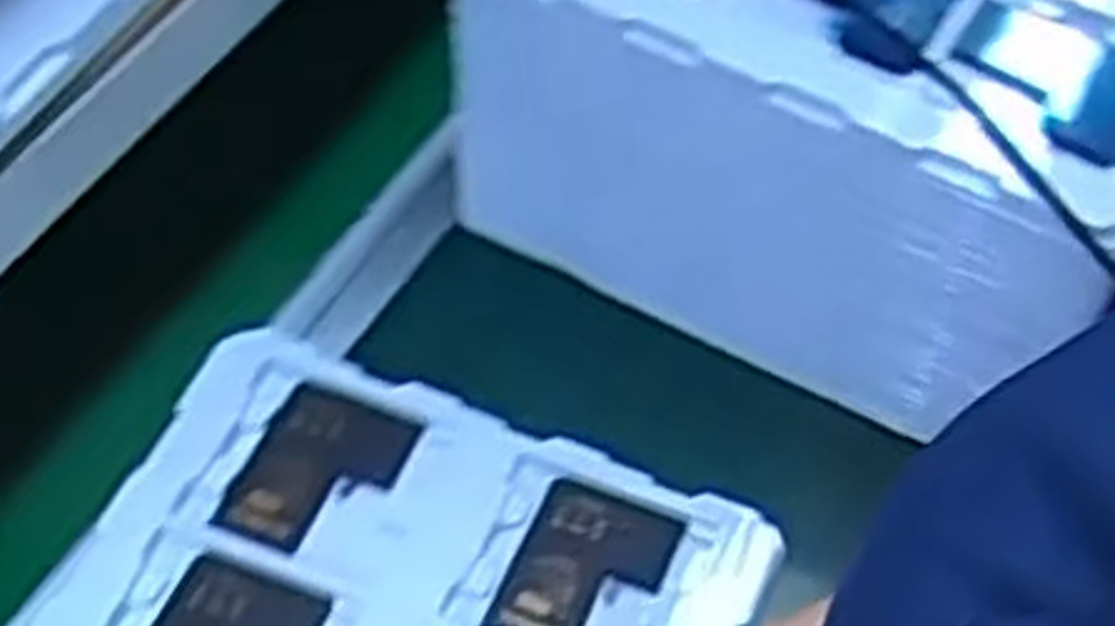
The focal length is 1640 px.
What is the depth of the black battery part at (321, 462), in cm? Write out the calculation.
Endpoints: (359, 397), (277, 551)
True size ≈ 8.0 cm
Apparent size = sqrt((359 - 277)^2 + (551 - 397)^2) = 174 px
Depth = focal length * true size / apparent size = 1640 * 8.0 / 174 = 75.4 cm
